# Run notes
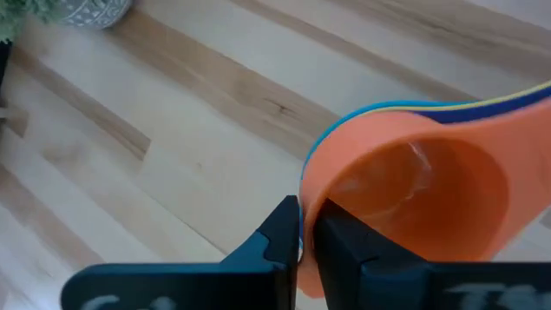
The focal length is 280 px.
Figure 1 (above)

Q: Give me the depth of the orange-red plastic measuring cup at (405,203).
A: 0.126 m
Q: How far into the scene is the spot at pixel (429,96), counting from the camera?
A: 0.160 m
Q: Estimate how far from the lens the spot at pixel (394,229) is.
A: 0.125 m
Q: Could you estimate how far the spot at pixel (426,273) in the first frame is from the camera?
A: 0.036 m
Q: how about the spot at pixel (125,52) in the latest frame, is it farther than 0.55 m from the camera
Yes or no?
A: No
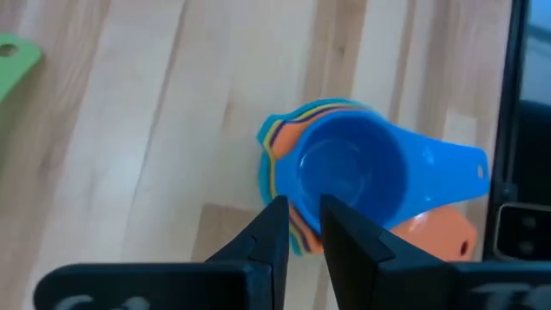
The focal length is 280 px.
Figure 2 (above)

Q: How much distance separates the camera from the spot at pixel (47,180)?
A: 0.167 m
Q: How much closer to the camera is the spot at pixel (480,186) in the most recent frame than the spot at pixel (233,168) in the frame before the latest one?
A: 0.044 m
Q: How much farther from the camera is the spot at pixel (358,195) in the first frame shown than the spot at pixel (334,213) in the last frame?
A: 0.039 m
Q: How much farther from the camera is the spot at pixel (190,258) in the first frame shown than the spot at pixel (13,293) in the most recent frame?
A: 0.069 m
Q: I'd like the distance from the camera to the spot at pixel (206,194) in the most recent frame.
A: 0.188 m
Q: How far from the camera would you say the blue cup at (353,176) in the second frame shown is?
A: 0.163 m
